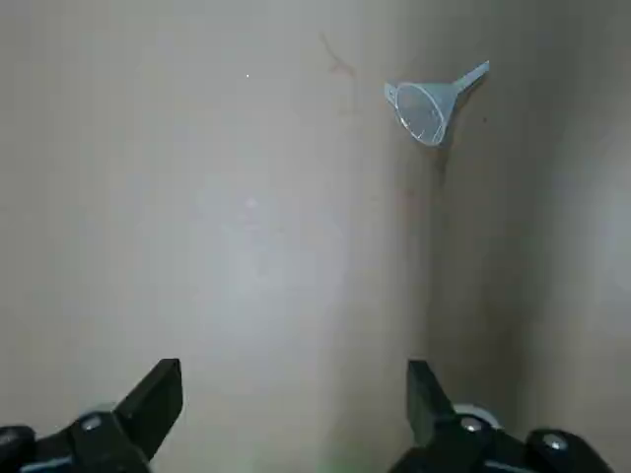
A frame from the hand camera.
Looking at the surface at x=565, y=362 and the surface at x=486, y=448, the one further back is the surface at x=565, y=362.
The distance between the camera and the surface at x=250, y=194 comes out to 56 centimetres.
From the viewpoint of this photo, the surface at x=255, y=111 is 54 centimetres away.
